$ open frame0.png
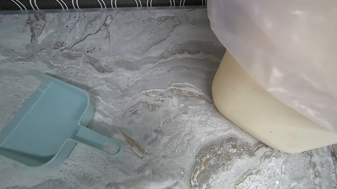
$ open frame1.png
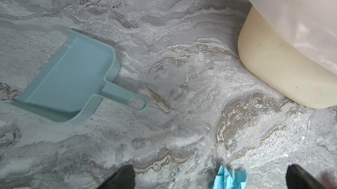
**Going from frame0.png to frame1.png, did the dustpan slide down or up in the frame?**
up

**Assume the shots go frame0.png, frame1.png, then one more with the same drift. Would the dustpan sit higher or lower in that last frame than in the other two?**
higher

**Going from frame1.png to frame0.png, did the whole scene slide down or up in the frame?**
down

